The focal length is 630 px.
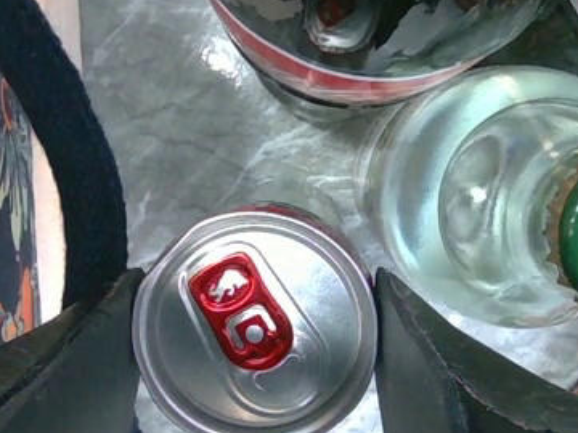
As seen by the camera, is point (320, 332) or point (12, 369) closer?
point (12, 369)

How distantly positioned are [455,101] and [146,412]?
0.655 ft

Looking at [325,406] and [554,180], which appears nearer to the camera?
[554,180]

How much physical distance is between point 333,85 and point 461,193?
0.05 metres

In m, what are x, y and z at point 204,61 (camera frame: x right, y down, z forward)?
(-0.034, -0.063, 0.257)

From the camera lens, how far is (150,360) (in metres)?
0.13

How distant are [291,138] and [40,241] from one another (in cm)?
10.8

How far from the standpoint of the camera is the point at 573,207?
0.09 metres

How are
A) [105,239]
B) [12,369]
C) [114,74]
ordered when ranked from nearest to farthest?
1. [12,369]
2. [105,239]
3. [114,74]

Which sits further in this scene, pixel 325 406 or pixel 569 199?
pixel 325 406

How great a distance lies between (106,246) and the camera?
120mm

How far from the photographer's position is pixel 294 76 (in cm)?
10.4

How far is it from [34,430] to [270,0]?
6.2 centimetres

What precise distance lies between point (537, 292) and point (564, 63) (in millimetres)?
60

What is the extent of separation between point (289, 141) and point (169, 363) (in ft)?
0.47

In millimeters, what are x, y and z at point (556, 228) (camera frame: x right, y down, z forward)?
(41, 2, 96)

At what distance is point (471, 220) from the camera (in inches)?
5.11

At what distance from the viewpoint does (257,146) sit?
0.854 feet

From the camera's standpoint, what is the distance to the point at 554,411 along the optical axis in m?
0.07

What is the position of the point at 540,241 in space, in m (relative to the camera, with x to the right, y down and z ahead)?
(0.041, 0.004, 0.104)

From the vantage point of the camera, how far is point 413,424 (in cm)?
9.9

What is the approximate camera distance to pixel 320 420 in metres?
0.13

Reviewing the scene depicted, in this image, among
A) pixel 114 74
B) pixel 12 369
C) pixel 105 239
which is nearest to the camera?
pixel 12 369
